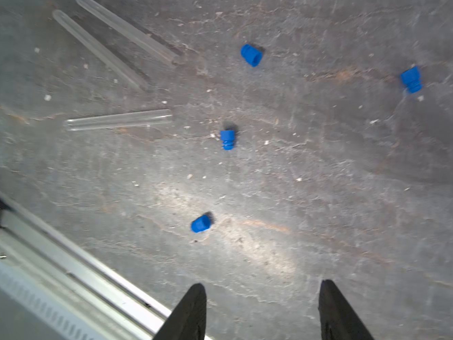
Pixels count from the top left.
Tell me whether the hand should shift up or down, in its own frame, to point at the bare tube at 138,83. up
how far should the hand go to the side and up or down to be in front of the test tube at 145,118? 14.2 cm left, 1.6 cm up
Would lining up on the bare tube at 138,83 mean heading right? no
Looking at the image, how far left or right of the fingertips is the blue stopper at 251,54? 1.0 cm left
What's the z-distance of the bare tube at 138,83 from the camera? approximately 27.9 cm
